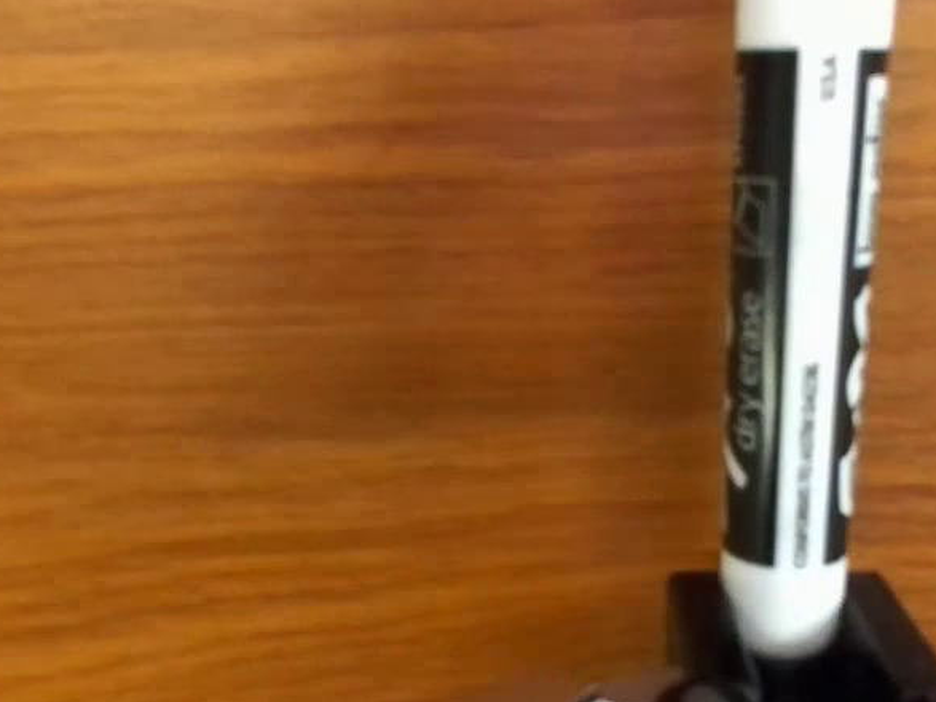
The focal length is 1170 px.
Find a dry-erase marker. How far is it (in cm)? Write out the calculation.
Pixel: (770, 391)
Edge pixels: (730, 295), (868, 302)
Apparent span = sqrt((868 - 730)^2 + (302 - 295)^2) = 138 px
Actual span ≈ 1.6 cm
Distance from the camera = focal length * actual span / apparent span = 1170 * 1.6 / 138 = 13.6 cm
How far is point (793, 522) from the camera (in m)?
0.15
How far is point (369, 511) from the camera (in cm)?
19.3
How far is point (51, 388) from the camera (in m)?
0.18
